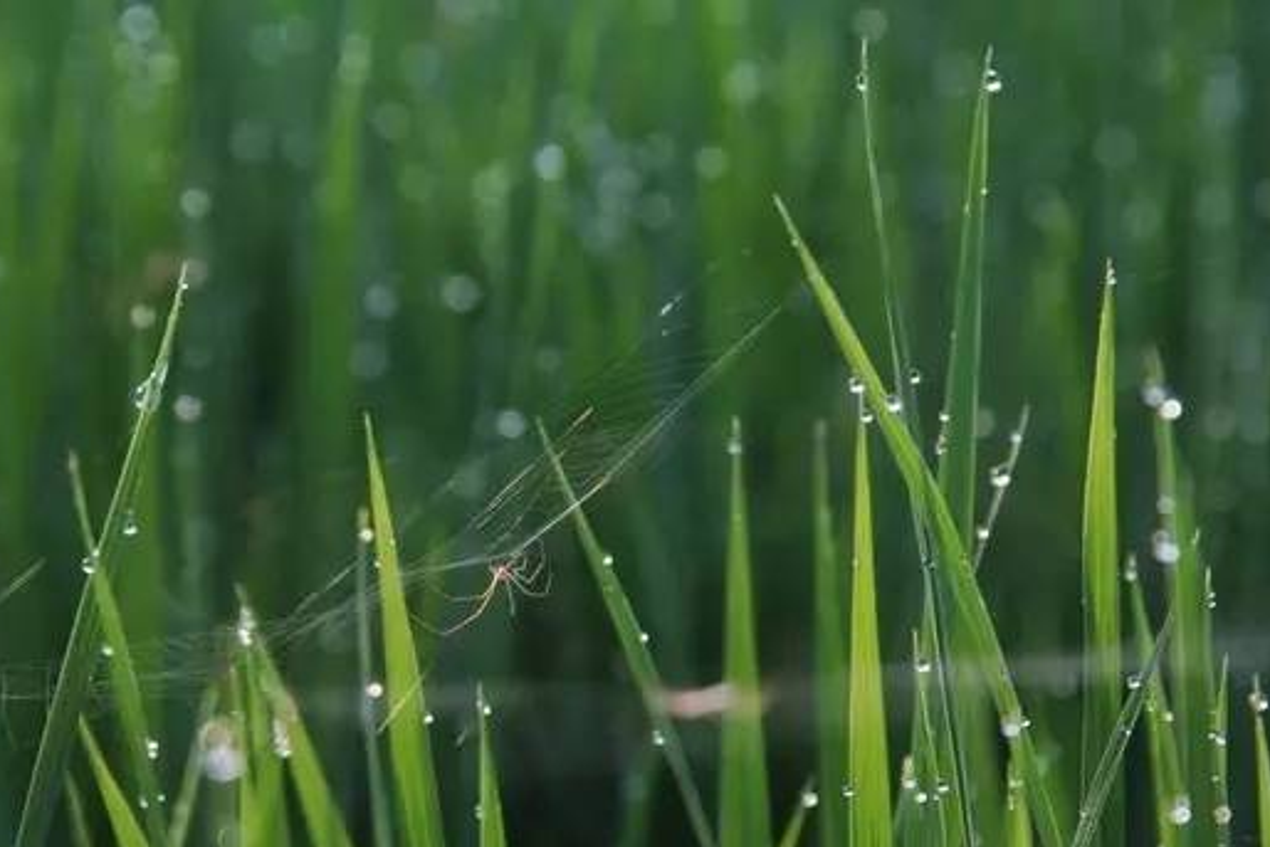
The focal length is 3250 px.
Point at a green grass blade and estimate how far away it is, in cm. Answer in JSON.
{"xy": [962, 601], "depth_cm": 55.7}
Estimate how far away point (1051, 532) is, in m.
0.644
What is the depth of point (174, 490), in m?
0.650
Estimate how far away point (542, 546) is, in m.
0.625
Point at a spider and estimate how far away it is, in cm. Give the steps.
Position in the image: (507, 581)
Endpoints: (441, 633), (547, 556)
Size in pixels = sqrt((547 - 441)**2 + (633 - 556)**2) = 131 px
Physical size ~ 2.5 cm
Depth = focal length * physical size / size in pixels = 3250 * 2.5 / 131 = 62.0 cm
